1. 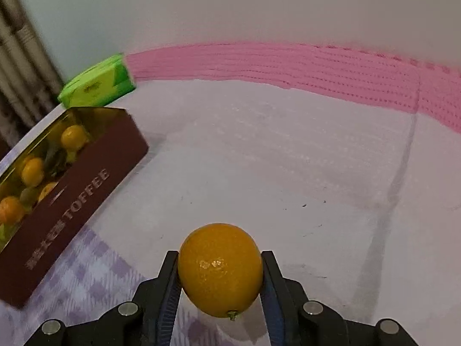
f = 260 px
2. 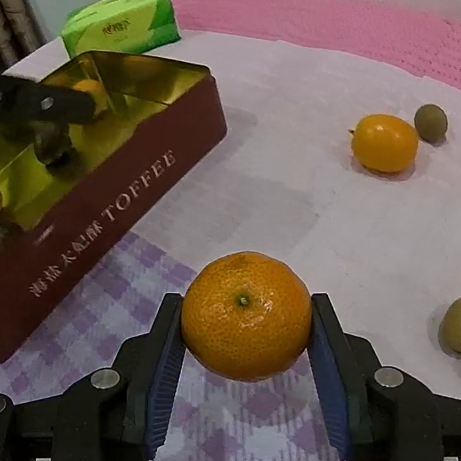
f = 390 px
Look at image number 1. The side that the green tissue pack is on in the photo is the left.
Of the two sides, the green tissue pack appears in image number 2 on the left.
